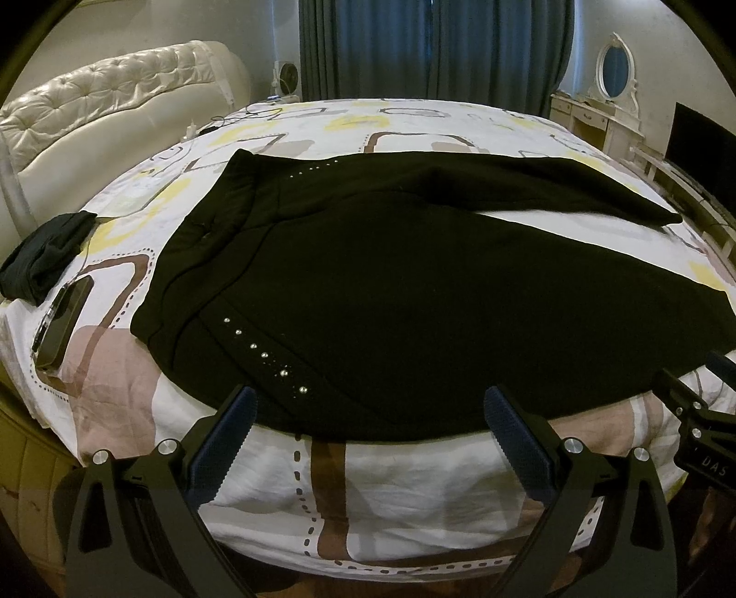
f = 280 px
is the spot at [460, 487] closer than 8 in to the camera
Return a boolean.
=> True
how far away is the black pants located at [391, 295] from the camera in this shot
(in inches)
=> 7.6 in.
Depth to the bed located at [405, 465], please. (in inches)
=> 5.0 in.
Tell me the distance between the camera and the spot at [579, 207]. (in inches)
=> 12.9 in.
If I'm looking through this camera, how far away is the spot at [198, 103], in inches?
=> 34.6 in.
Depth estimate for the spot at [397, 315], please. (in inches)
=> 7.1 in.
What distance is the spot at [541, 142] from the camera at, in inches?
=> 26.1 in.
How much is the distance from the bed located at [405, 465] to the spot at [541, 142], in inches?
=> 37.7 in.
